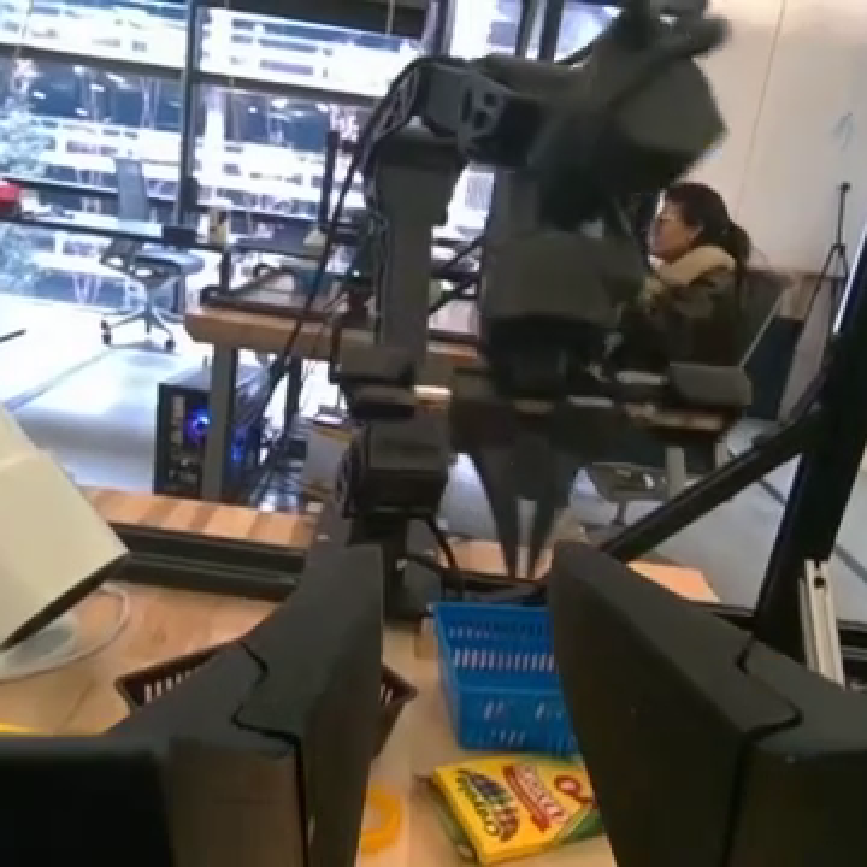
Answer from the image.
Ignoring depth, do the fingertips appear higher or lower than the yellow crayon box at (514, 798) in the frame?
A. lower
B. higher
B. higher

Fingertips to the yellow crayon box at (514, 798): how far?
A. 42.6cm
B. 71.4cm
A. 42.6cm

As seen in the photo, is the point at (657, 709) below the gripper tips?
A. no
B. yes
B. yes

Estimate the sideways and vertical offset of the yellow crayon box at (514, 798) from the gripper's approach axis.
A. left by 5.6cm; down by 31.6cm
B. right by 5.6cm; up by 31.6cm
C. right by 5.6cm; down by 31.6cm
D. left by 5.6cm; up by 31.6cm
C. right by 5.6cm; down by 31.6cm

